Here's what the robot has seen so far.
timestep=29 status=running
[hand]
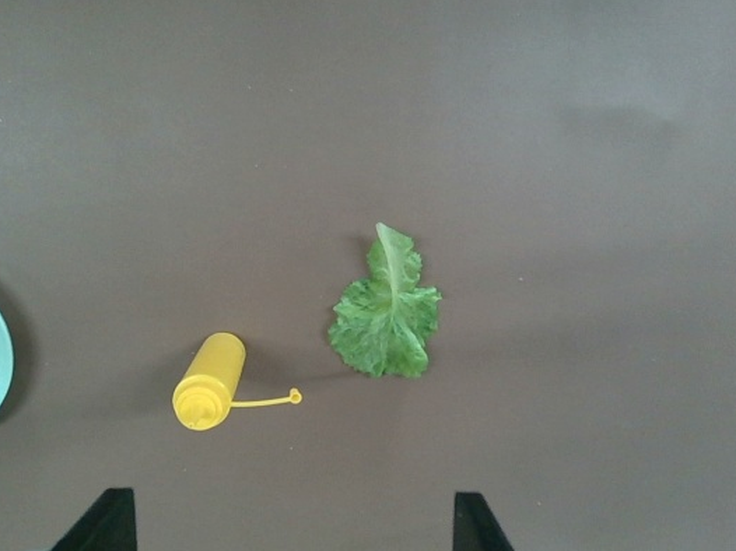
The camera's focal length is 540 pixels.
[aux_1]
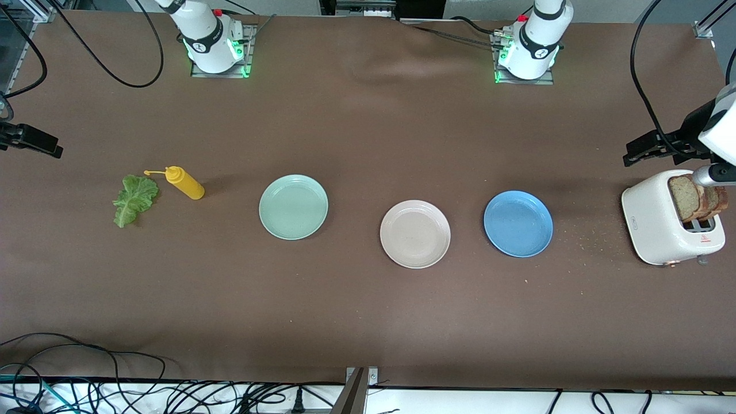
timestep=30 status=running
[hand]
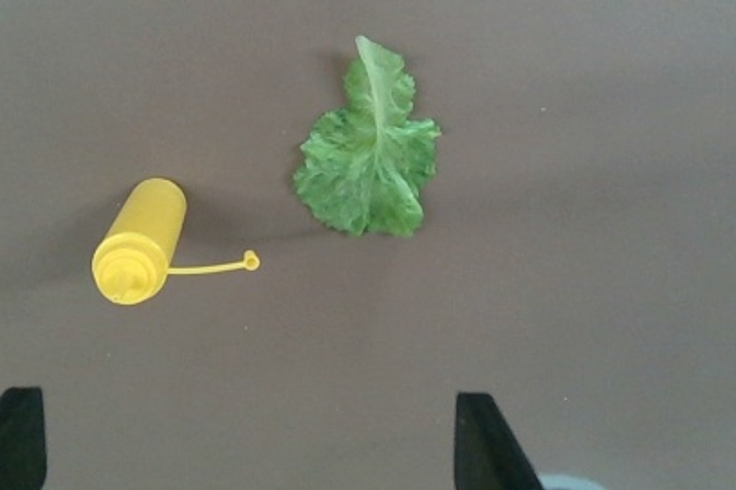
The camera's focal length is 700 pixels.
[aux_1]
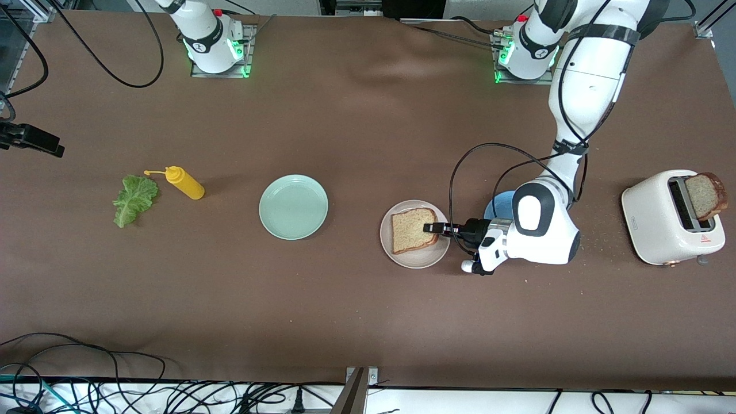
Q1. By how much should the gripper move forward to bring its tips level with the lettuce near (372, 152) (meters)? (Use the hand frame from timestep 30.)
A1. about 0.405 m

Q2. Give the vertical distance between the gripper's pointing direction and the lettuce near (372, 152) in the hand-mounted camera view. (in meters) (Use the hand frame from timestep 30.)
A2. up: 0.014 m

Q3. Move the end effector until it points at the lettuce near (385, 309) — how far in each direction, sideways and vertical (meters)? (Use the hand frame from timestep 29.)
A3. right: 0.067 m, then up: 0.010 m

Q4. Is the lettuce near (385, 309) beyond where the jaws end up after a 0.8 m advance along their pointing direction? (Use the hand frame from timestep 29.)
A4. no

